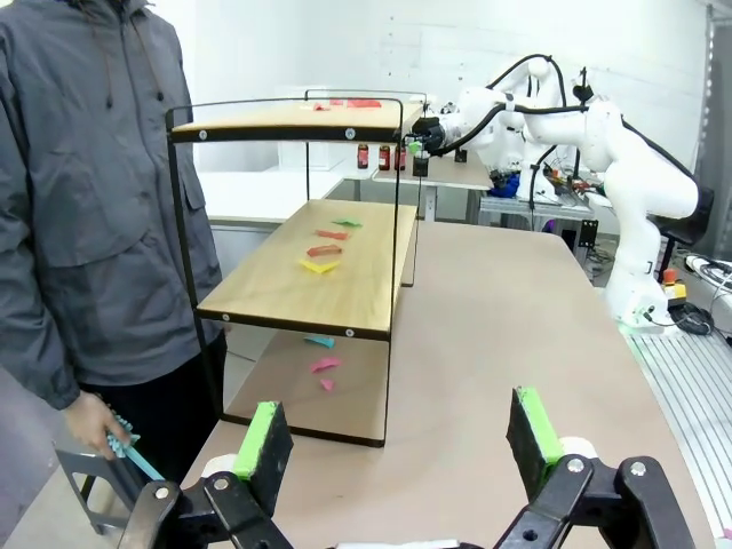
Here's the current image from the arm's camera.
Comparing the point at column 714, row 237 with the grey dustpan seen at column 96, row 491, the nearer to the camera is the grey dustpan seen at column 96, row 491.
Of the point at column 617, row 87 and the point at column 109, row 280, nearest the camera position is the point at column 109, row 280.
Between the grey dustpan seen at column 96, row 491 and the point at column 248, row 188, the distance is 125 cm.
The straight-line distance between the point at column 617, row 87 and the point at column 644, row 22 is 71 cm.
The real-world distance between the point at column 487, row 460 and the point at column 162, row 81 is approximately 70 cm.
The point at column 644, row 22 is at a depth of 248 cm.
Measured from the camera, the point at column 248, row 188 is 151 cm away.
